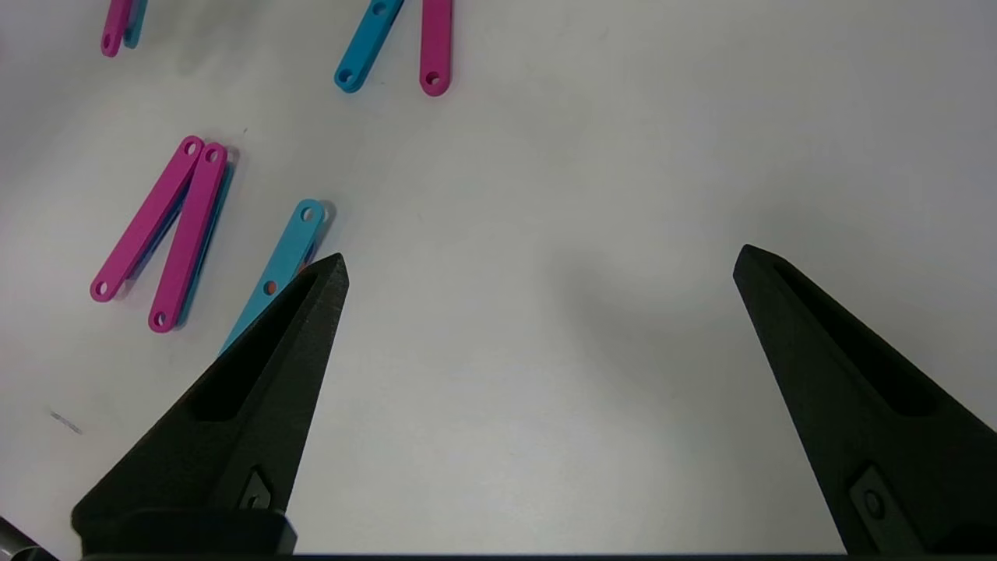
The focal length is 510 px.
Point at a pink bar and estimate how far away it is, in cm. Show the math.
Position in the image: (209, 170)
Endpoints: (159, 332), (218, 144)
Apparent size = sqrt((218 - 159)**2 + (332 - 144)**2) = 197 px
Real size ~ 12.8 cm
Distance = focal length * real size / apparent size = 510 * 12.8 / 197 = 33.1 cm
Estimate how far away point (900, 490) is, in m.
0.07
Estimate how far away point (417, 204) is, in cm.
30.4
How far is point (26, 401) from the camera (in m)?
0.35
